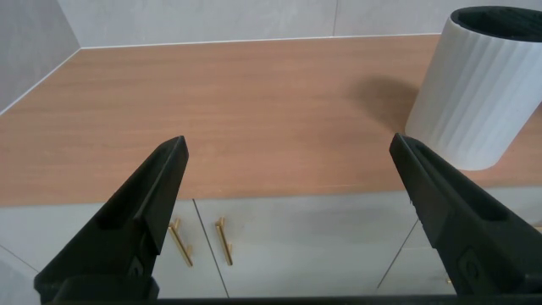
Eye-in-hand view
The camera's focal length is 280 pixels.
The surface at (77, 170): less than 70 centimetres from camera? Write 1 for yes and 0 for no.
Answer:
1
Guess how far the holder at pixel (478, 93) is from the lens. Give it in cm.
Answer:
It's about 34.6 centimetres away.
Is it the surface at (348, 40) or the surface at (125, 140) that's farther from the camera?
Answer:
The surface at (348, 40) is the farther one.
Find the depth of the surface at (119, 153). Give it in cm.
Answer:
48.4 centimetres.
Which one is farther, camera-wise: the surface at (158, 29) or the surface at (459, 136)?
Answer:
I think the surface at (158, 29).
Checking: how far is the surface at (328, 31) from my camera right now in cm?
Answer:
The depth is 83.4 centimetres.
